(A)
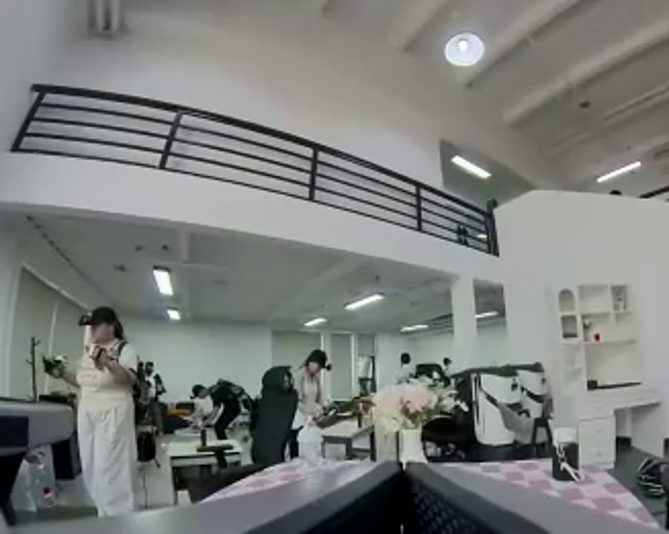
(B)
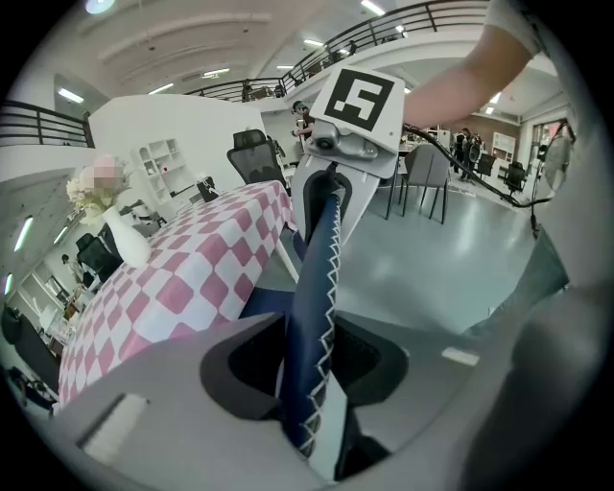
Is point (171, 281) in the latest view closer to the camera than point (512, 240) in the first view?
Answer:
yes
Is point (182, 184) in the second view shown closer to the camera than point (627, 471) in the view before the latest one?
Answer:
no
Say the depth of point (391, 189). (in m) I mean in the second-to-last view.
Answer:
3.96 m
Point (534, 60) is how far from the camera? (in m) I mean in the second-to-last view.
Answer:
4.03 m
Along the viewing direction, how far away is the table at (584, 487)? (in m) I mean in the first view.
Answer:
0.52 m
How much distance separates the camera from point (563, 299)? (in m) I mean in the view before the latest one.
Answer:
2.73 m
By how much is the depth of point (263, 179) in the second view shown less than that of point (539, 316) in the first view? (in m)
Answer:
1.88 m
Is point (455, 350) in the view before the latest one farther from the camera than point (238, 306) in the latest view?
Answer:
yes
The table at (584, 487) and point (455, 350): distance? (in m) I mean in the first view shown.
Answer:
3.32 m
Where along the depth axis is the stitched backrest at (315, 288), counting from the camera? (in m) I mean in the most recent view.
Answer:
0.09 m
